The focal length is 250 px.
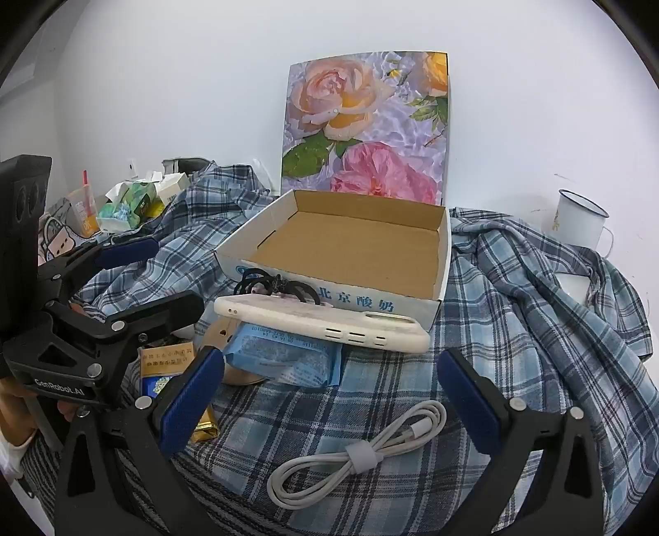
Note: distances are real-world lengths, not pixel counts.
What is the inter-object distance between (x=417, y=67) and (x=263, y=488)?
0.529 m

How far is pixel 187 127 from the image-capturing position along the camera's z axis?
57.6 centimetres

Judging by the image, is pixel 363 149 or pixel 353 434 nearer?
pixel 353 434

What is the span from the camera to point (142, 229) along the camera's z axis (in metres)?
0.401

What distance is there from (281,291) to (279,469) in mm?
151

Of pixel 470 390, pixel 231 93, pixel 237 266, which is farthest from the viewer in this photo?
pixel 231 93

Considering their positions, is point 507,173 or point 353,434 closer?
point 353,434

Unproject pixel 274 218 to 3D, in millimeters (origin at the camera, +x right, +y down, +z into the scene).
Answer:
(-79, -84, 361)

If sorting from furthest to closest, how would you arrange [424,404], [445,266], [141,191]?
[141,191], [445,266], [424,404]

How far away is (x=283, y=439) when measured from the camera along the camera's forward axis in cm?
14.1

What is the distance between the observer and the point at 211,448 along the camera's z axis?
131 millimetres

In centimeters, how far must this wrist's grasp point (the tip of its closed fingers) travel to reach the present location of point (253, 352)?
5.3

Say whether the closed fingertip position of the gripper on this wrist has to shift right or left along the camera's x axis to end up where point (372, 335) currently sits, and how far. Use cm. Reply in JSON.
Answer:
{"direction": "right", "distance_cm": 2.4}

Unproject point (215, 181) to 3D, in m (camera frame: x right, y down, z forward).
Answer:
(-0.231, -0.193, 0.455)

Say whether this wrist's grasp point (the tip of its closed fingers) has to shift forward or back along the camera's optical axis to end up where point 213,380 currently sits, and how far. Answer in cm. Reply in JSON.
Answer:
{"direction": "back", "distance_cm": 3.9}

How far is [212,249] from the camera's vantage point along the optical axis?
13.71 inches

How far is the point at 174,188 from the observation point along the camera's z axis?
1.486 ft

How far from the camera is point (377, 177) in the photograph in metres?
0.383

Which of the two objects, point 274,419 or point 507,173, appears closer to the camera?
point 274,419

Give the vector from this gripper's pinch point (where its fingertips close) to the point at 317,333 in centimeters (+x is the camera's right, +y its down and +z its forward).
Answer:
(-0.7, -0.2, 1.7)

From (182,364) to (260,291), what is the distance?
9.9 cm

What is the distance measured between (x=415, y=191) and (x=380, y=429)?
335mm

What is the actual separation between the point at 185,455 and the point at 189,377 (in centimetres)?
11.3

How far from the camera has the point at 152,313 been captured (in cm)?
9.9

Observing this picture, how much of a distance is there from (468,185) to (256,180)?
1.414ft

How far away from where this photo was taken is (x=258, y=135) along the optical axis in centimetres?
52.5

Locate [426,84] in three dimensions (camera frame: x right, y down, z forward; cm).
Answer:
(15.5, -30.0, 29.2)
